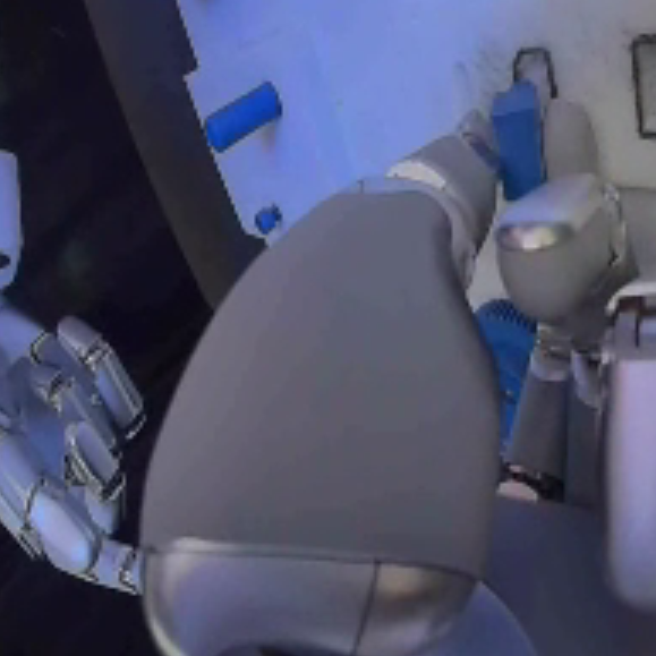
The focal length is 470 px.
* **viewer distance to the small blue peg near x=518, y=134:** 110 millimeters
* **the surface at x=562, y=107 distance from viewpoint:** 108 millimeters
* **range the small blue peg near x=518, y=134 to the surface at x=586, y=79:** 25 millimeters
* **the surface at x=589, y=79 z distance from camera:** 103 millimeters
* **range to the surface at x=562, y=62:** 107 millimeters
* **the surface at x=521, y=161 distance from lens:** 112 millimeters
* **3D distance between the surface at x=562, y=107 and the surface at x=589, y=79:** 10 millimeters
